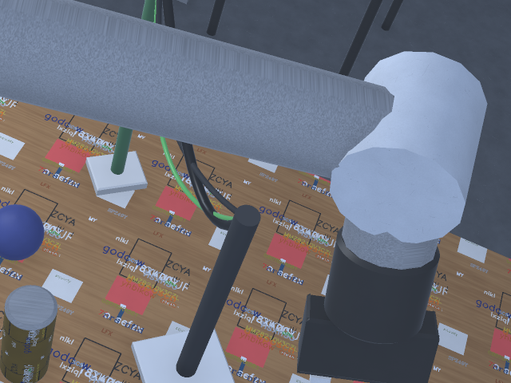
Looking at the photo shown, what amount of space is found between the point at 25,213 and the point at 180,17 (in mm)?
1603

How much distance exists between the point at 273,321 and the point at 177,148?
28.7cm

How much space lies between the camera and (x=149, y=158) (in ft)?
4.325

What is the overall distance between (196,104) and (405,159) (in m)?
0.120

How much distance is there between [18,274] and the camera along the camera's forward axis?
1163mm

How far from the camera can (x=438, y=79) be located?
1.899ft

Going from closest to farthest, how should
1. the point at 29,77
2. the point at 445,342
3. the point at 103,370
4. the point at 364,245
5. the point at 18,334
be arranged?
1. the point at 29,77
2. the point at 364,245
3. the point at 18,334
4. the point at 103,370
5. the point at 445,342

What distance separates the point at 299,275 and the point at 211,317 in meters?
0.271

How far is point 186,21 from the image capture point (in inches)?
104.73

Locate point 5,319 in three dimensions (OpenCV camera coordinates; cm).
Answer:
(-25.3, 13.0, 98.9)

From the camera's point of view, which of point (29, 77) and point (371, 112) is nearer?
point (29, 77)

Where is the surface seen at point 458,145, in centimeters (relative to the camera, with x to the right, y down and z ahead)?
(11.6, -2.6, 55.7)

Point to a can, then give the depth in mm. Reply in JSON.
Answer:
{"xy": [27, 333], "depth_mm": 986}

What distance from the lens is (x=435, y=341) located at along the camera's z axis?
0.649 meters

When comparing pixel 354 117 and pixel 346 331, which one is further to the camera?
pixel 346 331

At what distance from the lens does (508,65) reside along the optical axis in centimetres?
288.1

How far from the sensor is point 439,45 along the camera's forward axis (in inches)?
112.58

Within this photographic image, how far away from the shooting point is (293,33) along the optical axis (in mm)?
2734
